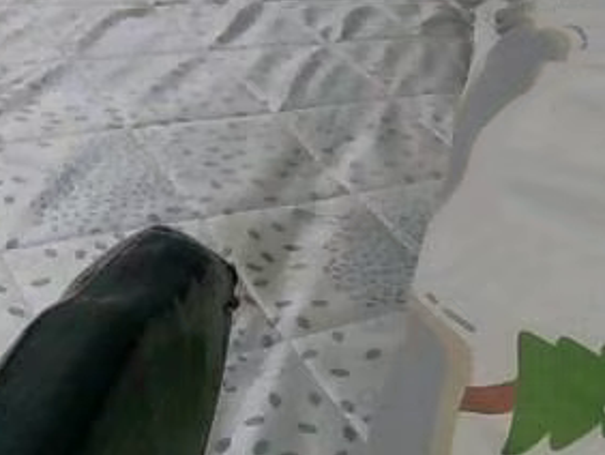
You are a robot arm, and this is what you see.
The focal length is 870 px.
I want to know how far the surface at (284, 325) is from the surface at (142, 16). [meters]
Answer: 0.376 m
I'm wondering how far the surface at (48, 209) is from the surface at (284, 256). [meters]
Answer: 0.123 m
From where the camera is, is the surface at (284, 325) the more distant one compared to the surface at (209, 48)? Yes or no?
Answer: no
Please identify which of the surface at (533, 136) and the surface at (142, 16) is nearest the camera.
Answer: the surface at (533, 136)
